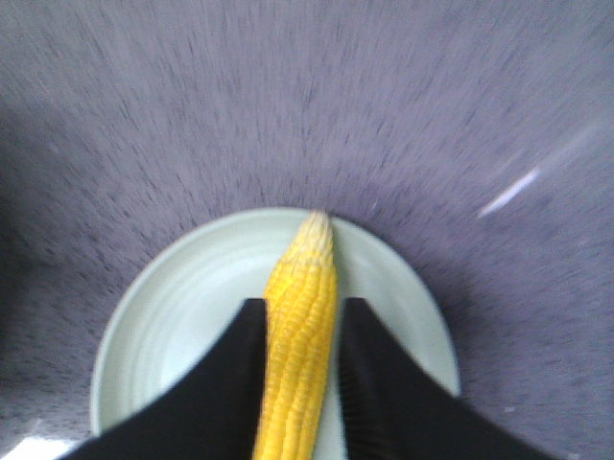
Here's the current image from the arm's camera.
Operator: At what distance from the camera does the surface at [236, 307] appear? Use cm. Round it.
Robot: 29 cm.
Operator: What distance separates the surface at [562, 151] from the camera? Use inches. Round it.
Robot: 14 in.
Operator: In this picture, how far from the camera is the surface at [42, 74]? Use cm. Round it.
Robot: 33 cm.
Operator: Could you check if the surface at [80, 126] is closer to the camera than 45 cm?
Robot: Yes.
